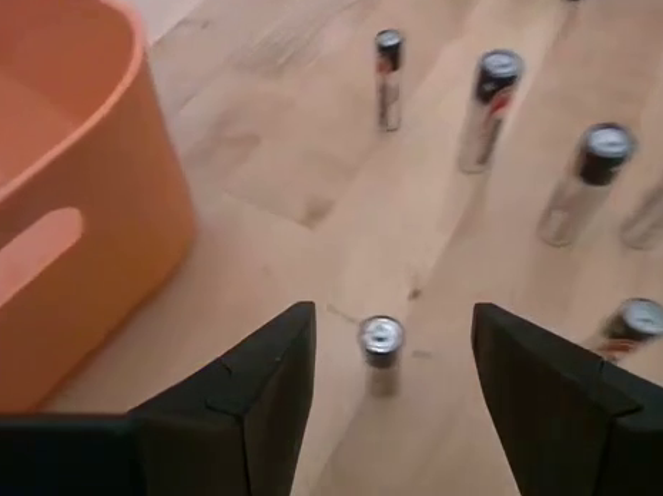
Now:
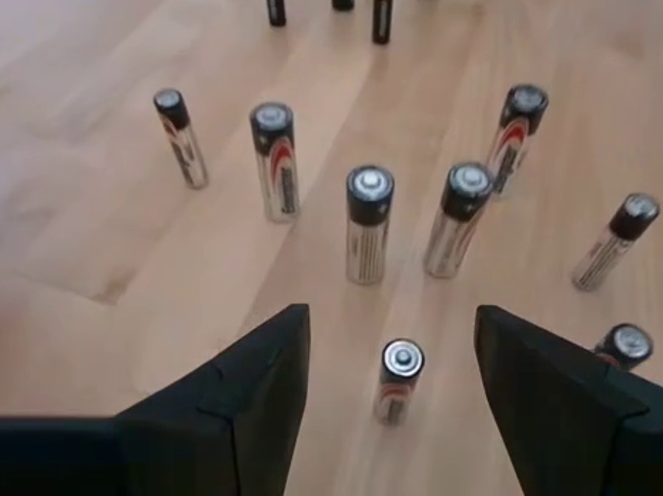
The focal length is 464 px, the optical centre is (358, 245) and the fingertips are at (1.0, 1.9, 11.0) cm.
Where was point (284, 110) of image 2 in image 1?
[514, 59]
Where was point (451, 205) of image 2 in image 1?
out of view
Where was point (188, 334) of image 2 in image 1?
[385, 266]
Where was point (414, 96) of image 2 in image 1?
[610, 56]
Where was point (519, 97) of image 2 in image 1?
out of view
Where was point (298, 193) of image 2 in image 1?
[497, 145]
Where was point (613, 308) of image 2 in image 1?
out of view
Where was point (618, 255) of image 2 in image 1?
out of view
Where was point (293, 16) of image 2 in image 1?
out of view
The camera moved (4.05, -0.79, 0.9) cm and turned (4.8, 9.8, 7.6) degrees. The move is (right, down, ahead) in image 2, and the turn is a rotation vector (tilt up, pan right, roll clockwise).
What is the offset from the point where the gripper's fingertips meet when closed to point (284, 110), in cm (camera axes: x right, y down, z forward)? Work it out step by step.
Match in image 1: (514, 59)
Lens distortion: small
Without the rotation = (514, 59) rotated by (-4.8, -9.8, -7.6) degrees = (405, 96)
Shift in x = 405 - 284 = 121 px
Pixels from centre = 405 - 358 = 47 px
Depth = (focal length · move right - pixels from centre · move ahead) / shift = (464 · 4.05 - 47 · 0.9) / 121 = (1879.2 - 42.3) / 121 = 1836.9 / 121 = 15.2 cm
Right of the camera = (x - centre x) · depth / focal length = (284 - 358) · 15.2 / 464 = -2.4 cm
Down from the camera = (y - centre y) · depth / focal length = (110 - 245) · 15.2 / 464 = -4.4 cm
From the fingertips = (right, down, depth) - fingertips = (-2.4, -4.4, 15.2) - (1.0, 1.9, 11.0) = (-3.4, -6.3, 4.2) cm
Between the fingers? no
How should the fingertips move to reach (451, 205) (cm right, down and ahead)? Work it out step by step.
Match in image 1: out of view, so can't triangulate
Estimated depth ≈ 13.9 cm
Right of the camera = (x - centre x) · depth / focal length = (451 - 358) · 13.9 / 464 = 2.8 cm
Down from the camera = (y - centre y) · depth / focal length = (205 - 245) · 13.9 / 464 = -1.2 cm
From the fingertips = (right, down, depth) - fingertips = (2.8, -1.2, 13.9) - (1.0, 1.9, 11.0) = (1.8, -3.1, 2.9) cm
Between the fingers? no
